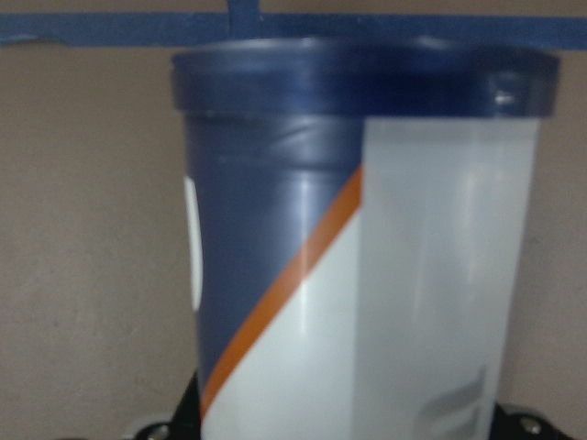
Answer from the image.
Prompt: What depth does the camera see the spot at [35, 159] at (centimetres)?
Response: I'd estimate 13.9 centimetres.

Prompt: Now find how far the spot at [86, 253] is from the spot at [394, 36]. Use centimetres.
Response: approx 12.5 centimetres

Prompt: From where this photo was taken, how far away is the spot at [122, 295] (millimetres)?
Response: I'd estimate 152 millimetres.

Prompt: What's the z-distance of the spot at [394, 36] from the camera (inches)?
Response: Somewhere near 5.1 inches.

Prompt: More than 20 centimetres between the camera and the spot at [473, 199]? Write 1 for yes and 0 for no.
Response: 0

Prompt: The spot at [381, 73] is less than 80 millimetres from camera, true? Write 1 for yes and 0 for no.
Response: 0

